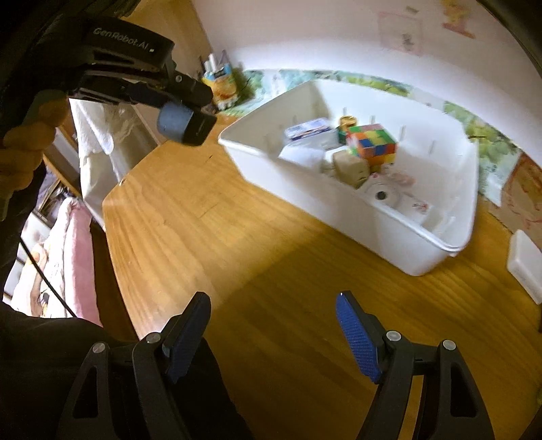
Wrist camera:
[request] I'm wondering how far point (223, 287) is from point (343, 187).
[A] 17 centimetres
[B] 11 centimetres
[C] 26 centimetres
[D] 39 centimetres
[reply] A
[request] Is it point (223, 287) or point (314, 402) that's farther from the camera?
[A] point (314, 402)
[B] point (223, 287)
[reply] B
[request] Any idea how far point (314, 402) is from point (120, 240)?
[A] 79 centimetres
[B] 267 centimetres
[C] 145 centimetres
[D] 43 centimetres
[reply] D
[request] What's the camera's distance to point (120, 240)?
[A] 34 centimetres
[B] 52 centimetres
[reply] A
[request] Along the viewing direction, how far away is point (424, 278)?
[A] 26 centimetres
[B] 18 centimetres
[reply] B
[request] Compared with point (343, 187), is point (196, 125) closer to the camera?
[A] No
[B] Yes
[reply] B
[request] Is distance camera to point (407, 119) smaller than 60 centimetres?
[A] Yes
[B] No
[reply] A
